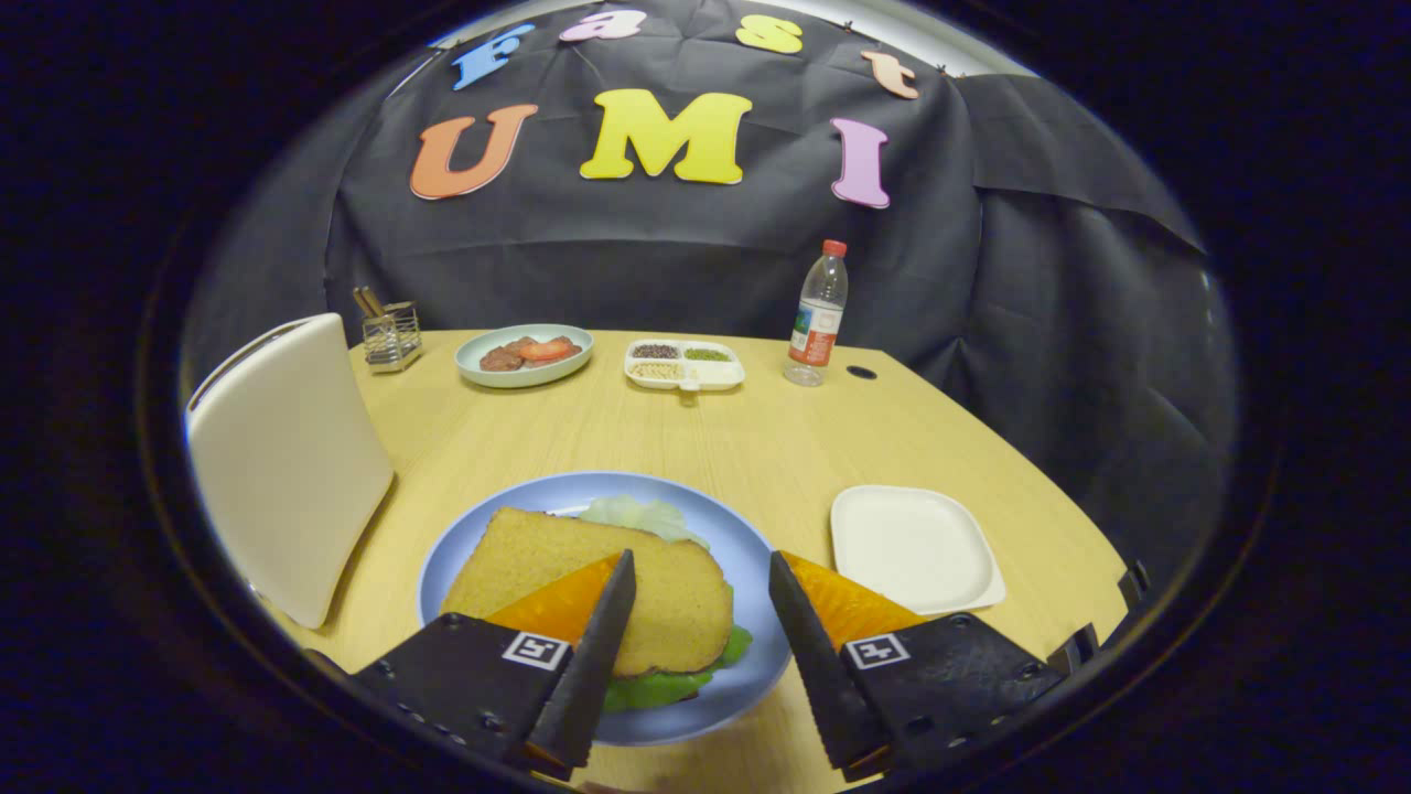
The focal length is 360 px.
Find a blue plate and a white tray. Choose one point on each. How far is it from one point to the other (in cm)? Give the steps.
Blue plate: at (556, 494), depth ~ 22.8 cm
White tray: at (702, 376), depth ~ 47.2 cm
Offset in the image plane ~ 15.1 cm
Depth offset = 47.2 - 22.8 = 24.4 cm
Distance = sqrt(offset in the image plane**2 + depth offset**2) = sqrt(15.1**2 + 24.4**2) = 28.7 cm
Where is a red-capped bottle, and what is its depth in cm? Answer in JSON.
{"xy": [825, 285], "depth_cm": 44.1}
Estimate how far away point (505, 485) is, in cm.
25.1
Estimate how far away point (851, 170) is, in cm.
63.6
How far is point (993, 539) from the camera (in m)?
0.23
